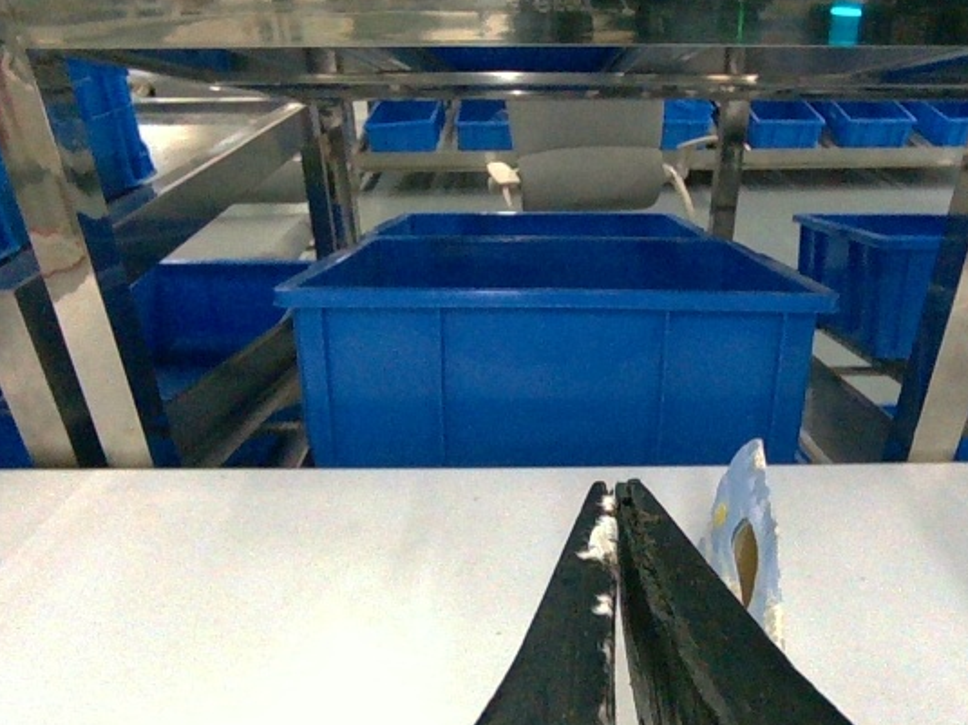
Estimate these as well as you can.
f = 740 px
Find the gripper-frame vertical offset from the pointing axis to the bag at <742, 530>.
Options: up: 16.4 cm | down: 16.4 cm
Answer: down: 16.4 cm
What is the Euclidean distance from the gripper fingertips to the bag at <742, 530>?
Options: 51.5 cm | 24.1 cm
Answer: 24.1 cm
